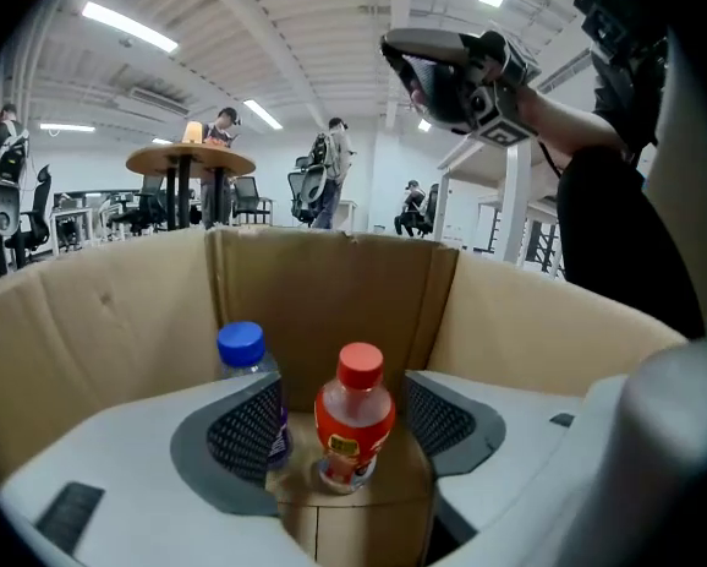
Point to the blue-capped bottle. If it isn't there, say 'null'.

<246, 352>

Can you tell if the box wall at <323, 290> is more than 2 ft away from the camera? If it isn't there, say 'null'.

No

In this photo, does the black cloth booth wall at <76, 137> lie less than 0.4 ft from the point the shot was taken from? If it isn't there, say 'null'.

null

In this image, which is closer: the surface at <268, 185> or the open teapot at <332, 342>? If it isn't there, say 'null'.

null

